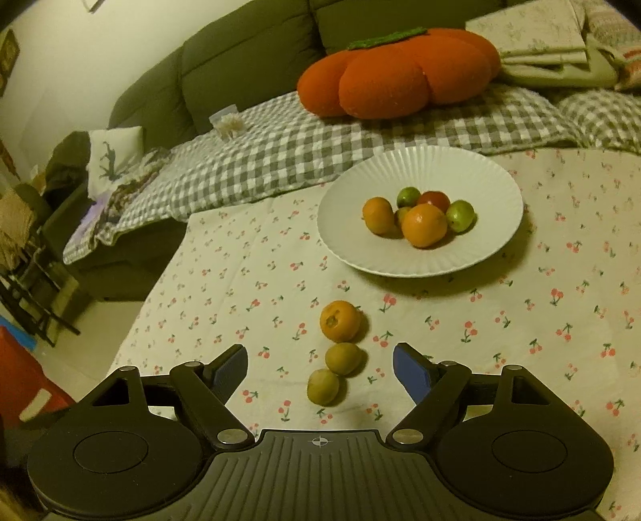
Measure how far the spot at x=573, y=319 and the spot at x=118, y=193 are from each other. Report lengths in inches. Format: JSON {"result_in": 43.0}
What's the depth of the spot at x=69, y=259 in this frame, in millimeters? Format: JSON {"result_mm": 932}
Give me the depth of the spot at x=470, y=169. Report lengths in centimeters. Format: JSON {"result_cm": 29.4}
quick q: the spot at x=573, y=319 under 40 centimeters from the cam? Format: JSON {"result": true}
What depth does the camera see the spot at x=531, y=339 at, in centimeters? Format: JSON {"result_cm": 18.3}
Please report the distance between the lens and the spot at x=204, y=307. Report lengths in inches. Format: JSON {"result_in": 14.1}
